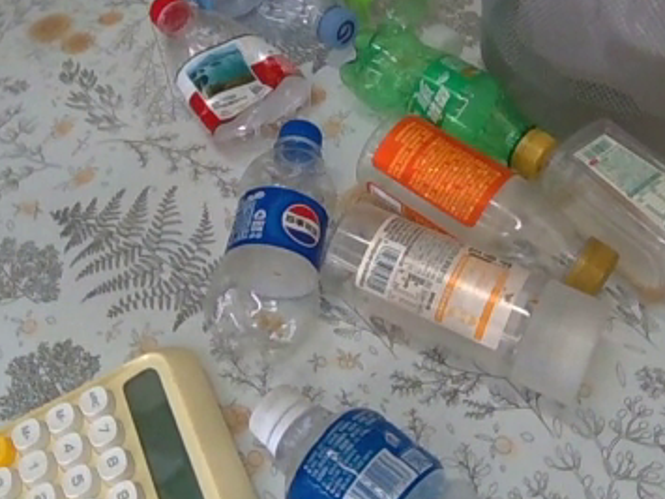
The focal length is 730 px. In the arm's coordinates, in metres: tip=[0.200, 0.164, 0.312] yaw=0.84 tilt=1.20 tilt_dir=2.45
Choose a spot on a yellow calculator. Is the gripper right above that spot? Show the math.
Yellow calculator: pixel (115, 490)
Where the gripper would land: below the picture
Gap right in the picture ≈ -0.134 m
Gap up in the picture ≈ 0.088 m
Picture right, in the arm's axes = (cos(yaw), sin(yaw)) = (cos(0.84), sin(0.84)) = (0.667, 0.745)
Picture up, in the arm's axes = (-sin(yaw), cos(yaw)) = (-0.745, 0.667)
Move = gap right × picture right + gap up × picture up = -0.134 × (0.667, 0.745) + 0.088 × (-0.745, 0.667) = (-0.155, -0.041) m
New position = tip + move = (0.200, 0.164) + (-0.155, -0.041) = (0.045, 0.123) m
Distance to move = √((-0.155)² + (-0.041)²) = 0.160 m
Lined up (within 0.02 m)? 0.160 ≥ 0.02, so no
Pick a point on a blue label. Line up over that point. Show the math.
Blue label: pixel (366, 466)
Where the gripper would land: below the picture
Gap right in the picture ≈ -0.008 m
Gap up in the picture ≈ 0.081 m
Picture right, in the arm's axes = (cos(yaw), sin(yaw)) = (cos(0.84), sin(0.84)) = (0.667, 0.745)
Picture up, in the arm's axes = (-sin(yaw), cos(yaw)) = (-0.745, 0.667)
Move = gap right × picture right + gap up × picture up = -0.008 × (0.667, 0.745) + 0.081 × (-0.745, 0.667) = (-0.066, 0.048) m
New position = tip + move = (0.200, 0.164) + (-0.066, 0.048) = (0.134, 0.212) m
Distance to move = √((-0.066)² + 0.048²) = 0.082 m
Already lined up (within 0.02 m)? 0.082 ≥ 0.02, so no
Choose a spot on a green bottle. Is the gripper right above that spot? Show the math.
Green bottle: pixel (398, 75)
Where the gripper would land: below the picture
Gap right in the picture ≈ 0.024 m
Gap up in the picture ≈ 0.343 m
Picture right, in the arm's axes = (cos(yaw), sin(yaw)) = (cos(0.84), sin(0.84)) = (0.667, 0.745)
Picture up, in the arm's axes = (-sin(yaw), cos(yaw)) = (-0.745, 0.667)
Move = gap right × picture right + gap up × picture up = 0.024 × (0.667, 0.745) + 0.343 × (-0.745, 0.667) = (-0.240, 0.247) m
New position = tip + move = (0.200, 0.164) + (-0.240, 0.247) = (-0.040, 0.411) m
Distance to move = √((-0.240)² + 0.247²) = 0.344 m
Lined up (within 0.02 m)? 0.344 ≥ 0.02, so no
